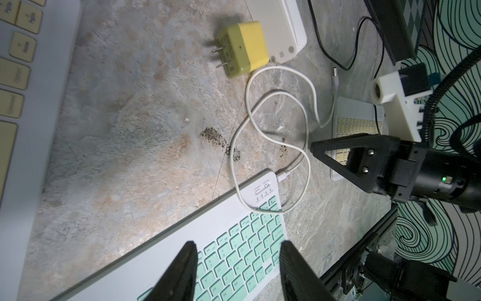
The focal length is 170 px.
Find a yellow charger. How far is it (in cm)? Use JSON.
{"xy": [241, 48], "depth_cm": 16.5}
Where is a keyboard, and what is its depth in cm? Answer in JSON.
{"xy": [238, 237], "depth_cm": 20.9}
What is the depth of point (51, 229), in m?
0.120
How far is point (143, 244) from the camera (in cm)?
15.5
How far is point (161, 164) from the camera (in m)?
0.157
